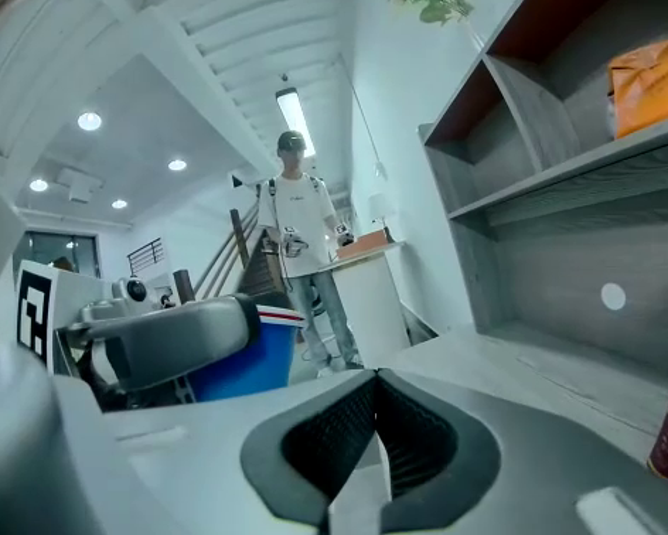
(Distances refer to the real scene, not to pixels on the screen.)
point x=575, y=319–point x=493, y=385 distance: 0.229 m
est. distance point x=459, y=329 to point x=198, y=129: 3.565 m
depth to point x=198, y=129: 2.454 m
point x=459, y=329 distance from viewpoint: 0.567 m
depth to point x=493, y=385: 0.294 m
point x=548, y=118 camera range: 0.176 m
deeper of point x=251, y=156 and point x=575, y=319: Point x=251, y=156
